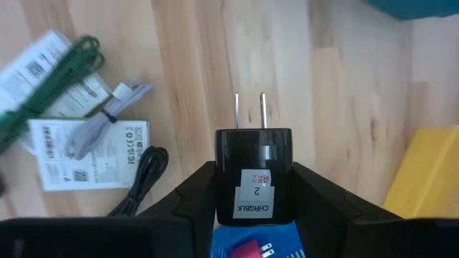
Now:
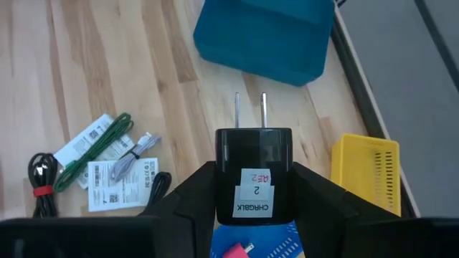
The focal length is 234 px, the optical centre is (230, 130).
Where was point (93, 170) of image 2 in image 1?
[41, 133]
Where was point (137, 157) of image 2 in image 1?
[112, 120]
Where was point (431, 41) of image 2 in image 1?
out of view
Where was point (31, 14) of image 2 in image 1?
out of view
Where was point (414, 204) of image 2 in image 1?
out of view
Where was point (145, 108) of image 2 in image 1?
[127, 27]
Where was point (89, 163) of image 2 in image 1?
[32, 121]
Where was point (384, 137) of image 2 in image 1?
out of view
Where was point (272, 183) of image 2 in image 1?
moved
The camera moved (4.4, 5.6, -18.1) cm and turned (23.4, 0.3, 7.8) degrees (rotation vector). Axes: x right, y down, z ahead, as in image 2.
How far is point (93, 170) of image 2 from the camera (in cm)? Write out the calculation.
In image 1: (41, 133)
Lens distortion: small
Without the rotation = (41, 133) rotated by (-23.4, -0.3, -7.8) degrees = (25, 266)
Disparity in y = 266 − 170 = 96 px
Pixels from centre = 266 − 130 = 136 px
Depth = (focal length × move down − pixels from centre × move ahead) ÷ disparity = (234 × 5.6 − 136 × (-18.1)) ÷ 96 = (1310.4 − (-2461.6)) ÷ 96 = 3772 ÷ 96 = 39.3 cm
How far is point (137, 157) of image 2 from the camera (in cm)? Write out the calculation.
In image 1: (112, 120)
Lens distortion: small
Without the rotation = (112, 120) rotated by (-23.4, -0.3, -7.8) degrees = (107, 238)
Disparity in y = 238 − 157 = 81 px
Pixels from centre = 238 − 130 = 108 px
Depth = (focal length × move down − pixels from centre × move ahead) ÷ disparity = (234 × 5.6 − 108 × (-18.1)) ÷ 81 = (1310.4 − (-1954.8)) ÷ 81 = 3265.2 ÷ 81 = 40.3 cm
